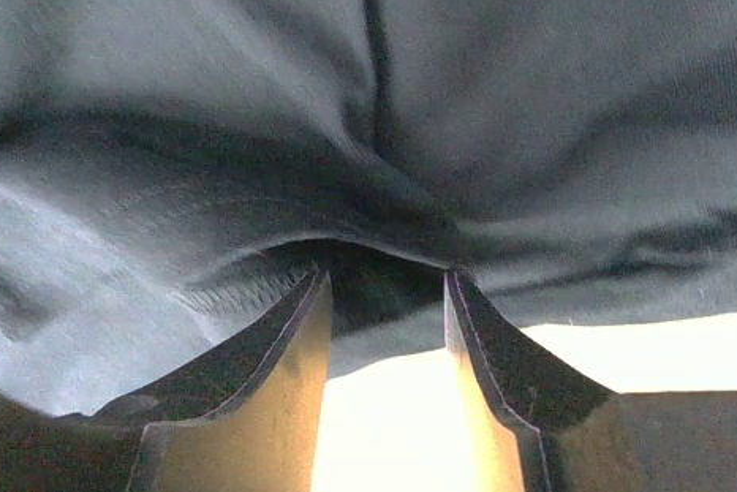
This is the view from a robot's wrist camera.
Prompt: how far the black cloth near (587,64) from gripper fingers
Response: 6.8 cm

